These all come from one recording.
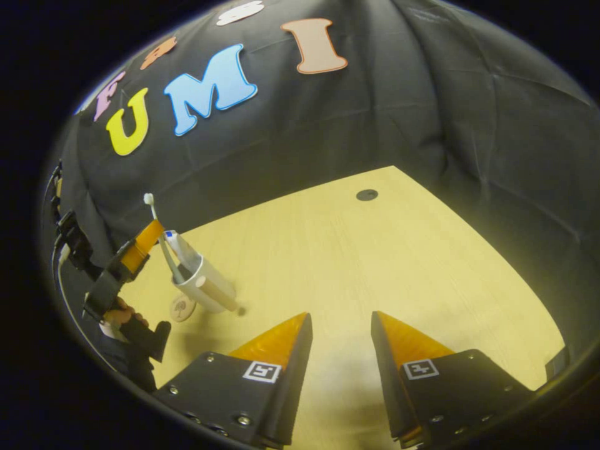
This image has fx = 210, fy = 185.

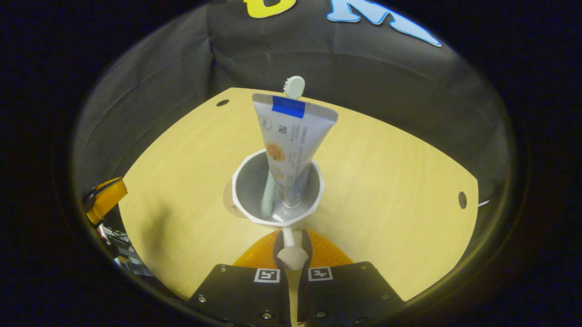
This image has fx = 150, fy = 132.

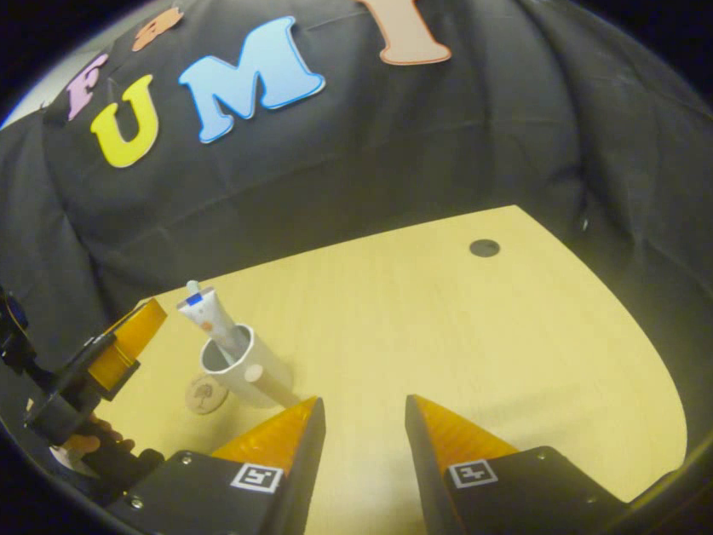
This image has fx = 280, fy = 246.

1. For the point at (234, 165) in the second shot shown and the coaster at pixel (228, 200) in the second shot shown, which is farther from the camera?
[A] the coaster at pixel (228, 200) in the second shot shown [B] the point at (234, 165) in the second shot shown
[B] the point at (234, 165) in the second shot shown
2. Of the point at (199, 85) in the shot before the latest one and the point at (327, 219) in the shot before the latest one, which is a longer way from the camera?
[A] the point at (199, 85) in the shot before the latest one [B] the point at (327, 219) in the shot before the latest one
[A] the point at (199, 85) in the shot before the latest one
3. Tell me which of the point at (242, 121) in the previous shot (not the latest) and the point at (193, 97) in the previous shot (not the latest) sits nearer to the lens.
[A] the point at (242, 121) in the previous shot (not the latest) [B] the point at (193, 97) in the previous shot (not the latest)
[A] the point at (242, 121) in the previous shot (not the latest)
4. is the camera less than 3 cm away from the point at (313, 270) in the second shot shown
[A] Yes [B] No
[B] No
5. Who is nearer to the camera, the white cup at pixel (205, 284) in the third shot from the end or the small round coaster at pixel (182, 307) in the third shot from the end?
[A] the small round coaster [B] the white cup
[B] the white cup
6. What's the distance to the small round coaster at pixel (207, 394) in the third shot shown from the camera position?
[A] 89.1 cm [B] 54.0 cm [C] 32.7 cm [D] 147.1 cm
[C] 32.7 cm
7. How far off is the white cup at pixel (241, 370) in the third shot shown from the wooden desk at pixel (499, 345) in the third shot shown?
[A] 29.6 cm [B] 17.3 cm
[A] 29.6 cm
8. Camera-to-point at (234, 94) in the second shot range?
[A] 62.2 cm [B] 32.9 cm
[A] 62.2 cm
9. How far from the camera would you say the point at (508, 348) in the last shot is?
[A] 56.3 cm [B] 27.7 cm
[B] 27.7 cm
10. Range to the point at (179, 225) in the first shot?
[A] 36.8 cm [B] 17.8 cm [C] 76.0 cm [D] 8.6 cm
[C] 76.0 cm
